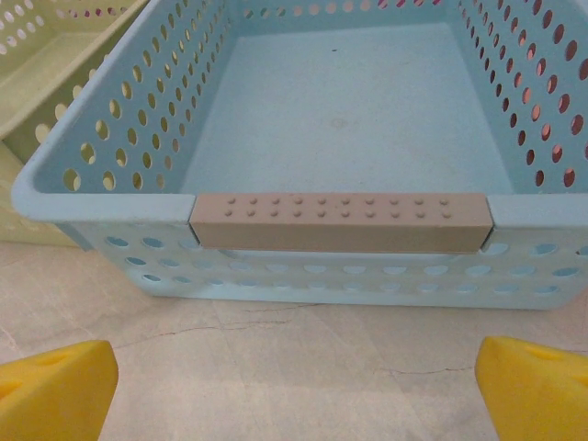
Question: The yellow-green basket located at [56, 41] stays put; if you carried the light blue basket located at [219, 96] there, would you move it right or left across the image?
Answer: left

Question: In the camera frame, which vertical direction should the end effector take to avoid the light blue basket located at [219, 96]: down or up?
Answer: down

